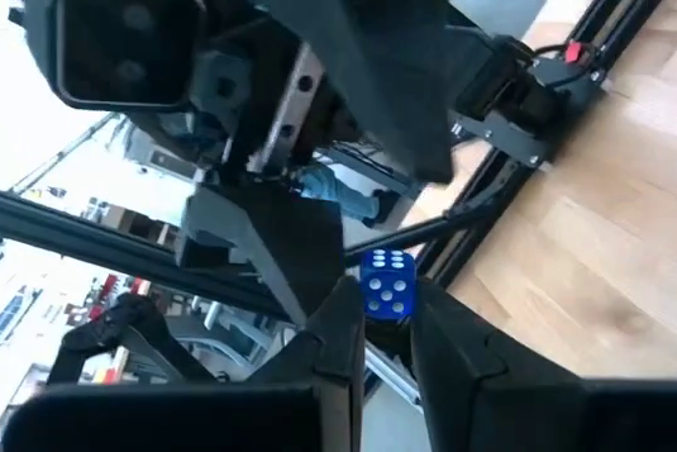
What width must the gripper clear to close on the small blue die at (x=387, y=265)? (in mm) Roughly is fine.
13 mm
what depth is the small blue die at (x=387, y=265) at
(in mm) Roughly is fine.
105 mm
